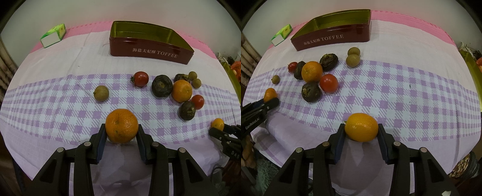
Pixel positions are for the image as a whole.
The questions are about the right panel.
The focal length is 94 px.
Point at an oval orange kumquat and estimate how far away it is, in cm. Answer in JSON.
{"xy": [361, 127], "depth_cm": 10.1}
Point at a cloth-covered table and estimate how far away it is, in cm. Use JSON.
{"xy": [406, 90], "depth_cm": 14.5}
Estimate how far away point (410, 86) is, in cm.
14.7
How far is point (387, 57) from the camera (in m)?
0.171
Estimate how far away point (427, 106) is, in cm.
13.2
